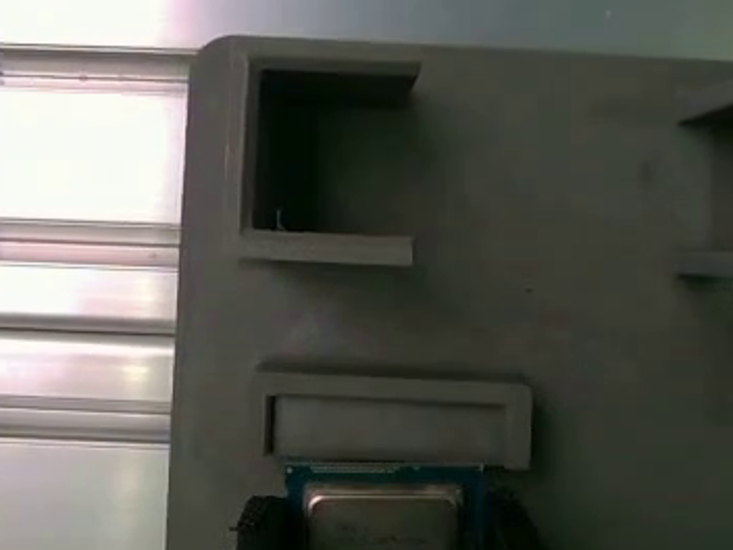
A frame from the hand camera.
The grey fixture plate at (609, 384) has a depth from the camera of 18.4 cm.
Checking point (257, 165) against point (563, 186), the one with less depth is point (257, 165).
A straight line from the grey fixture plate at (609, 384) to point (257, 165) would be 9.3 cm long.
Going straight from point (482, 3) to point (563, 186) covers 4.6 cm.
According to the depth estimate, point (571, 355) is 18.3 cm from the camera.
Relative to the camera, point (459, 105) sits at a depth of 18.0 cm.
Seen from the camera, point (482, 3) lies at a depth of 18.4 cm.
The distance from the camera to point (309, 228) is 18.0 cm.
